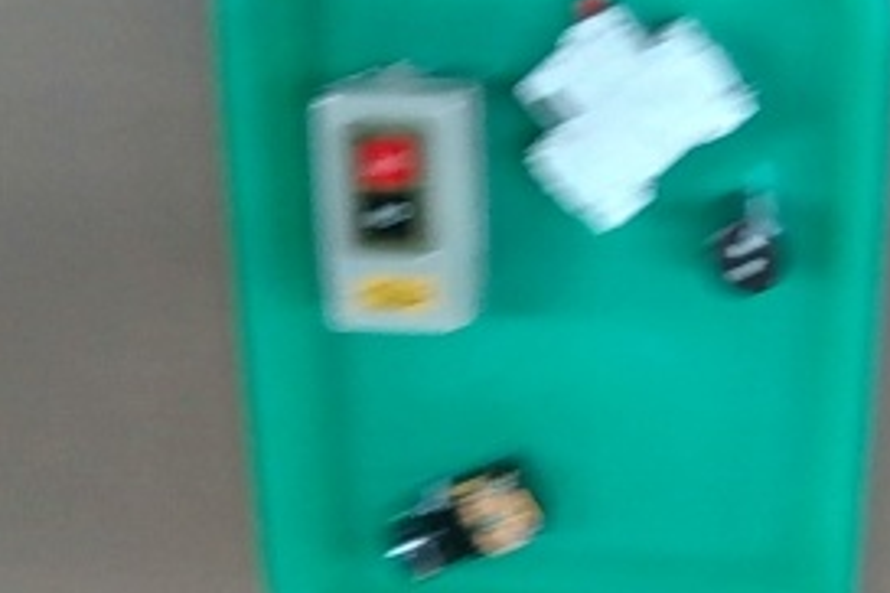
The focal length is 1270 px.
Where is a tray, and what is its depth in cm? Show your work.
Pixel: (686, 418)
Edges: (239, 301), (878, 301)
Span in the image = 878 - 239 = 639 px
True span ~ 26.4 cm
Distance = focal length * true span / span in the image = 1270 * 26.4 / 639 = 52.5 cm
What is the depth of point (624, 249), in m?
0.536
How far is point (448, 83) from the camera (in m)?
0.495
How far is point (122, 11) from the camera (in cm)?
53.0
